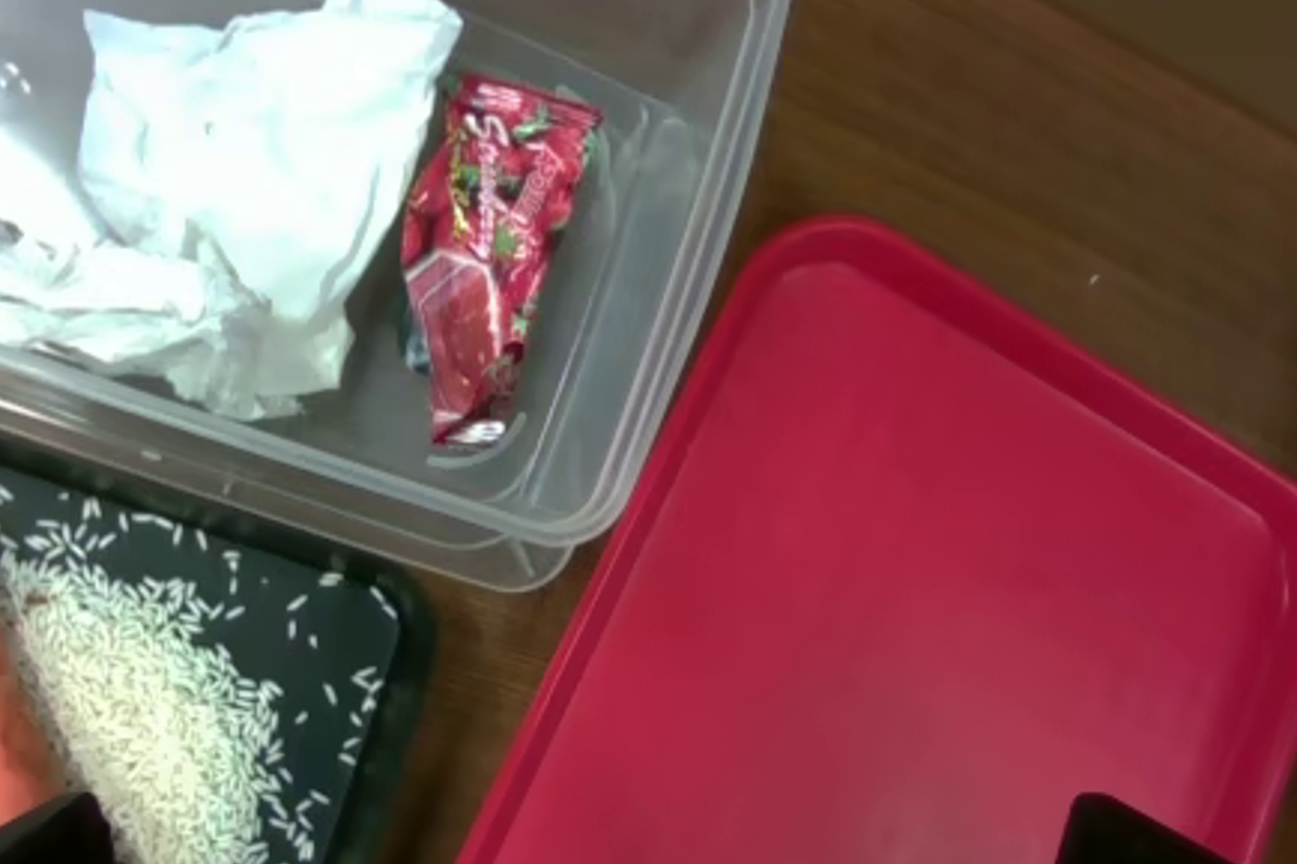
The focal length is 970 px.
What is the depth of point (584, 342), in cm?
35.1
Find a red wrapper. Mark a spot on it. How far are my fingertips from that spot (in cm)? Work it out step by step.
Where the fingertips would meet: at (582, 844), depth ≈ 9.5 cm
Red wrapper: at (488, 204), depth ≈ 32.6 cm
Ahead = object depth - fingertip depth = 32.6 - 9.5 = 23.1 cm
Right of the fingertips ≈ -3.4 cm
Down from the fingertips ≈ -13.3 cm
Distance = sqrt(ahead^2 + right^2 + down^2) = sqrt(23.1^2 + (-3.4)^2 + (-13.3)^2) = 26.9 cm
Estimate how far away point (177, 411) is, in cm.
29.9
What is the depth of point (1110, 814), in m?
0.087
